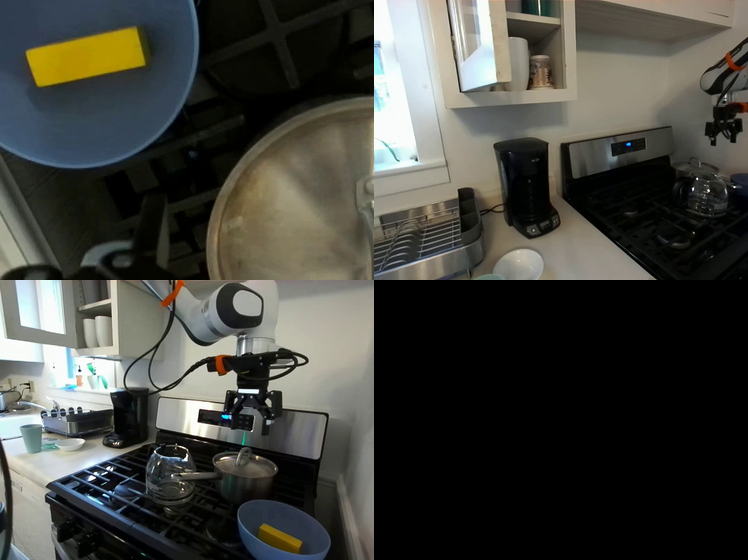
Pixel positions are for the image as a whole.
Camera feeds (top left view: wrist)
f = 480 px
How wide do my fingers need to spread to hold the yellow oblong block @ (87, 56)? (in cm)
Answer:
2.8 centimetres.
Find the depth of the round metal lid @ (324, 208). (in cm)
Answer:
30.4 centimetres.
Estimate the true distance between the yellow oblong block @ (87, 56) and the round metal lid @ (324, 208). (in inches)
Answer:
7.5 inches.
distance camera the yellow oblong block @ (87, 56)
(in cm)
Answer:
33.8 centimetres.
